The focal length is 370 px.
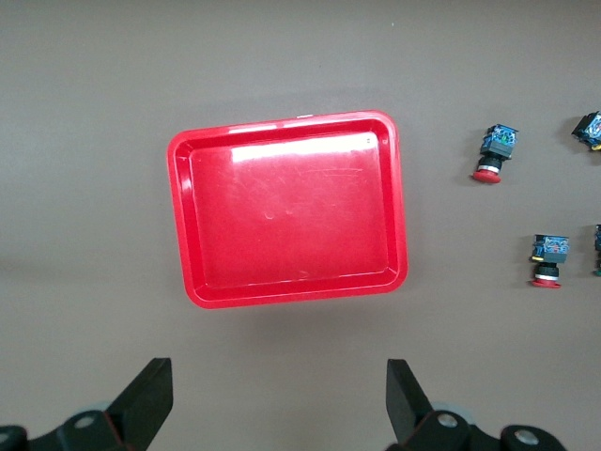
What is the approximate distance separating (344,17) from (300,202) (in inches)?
10.80

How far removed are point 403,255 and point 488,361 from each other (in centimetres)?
23.2

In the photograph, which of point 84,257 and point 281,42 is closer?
point 281,42

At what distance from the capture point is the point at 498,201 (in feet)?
1.80

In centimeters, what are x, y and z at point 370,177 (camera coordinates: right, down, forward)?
(10.0, -7.8, 54.4)

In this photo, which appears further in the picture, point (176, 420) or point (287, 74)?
point (176, 420)

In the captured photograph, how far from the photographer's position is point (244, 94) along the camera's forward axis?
1.758 feet

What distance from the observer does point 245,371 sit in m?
0.58

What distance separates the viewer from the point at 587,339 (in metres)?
0.57

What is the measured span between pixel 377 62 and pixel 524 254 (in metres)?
0.37

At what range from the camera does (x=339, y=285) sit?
54.6 cm

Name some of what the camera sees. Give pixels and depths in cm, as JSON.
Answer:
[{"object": "red tray", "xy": [291, 220], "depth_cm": 55.3}]

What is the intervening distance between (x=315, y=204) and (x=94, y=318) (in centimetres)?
39.9

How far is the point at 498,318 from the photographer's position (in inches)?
22.32

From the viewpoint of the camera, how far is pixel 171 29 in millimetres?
528

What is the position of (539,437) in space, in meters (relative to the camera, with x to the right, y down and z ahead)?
(0.061, 0.054, 0.094)

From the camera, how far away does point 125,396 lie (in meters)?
0.12
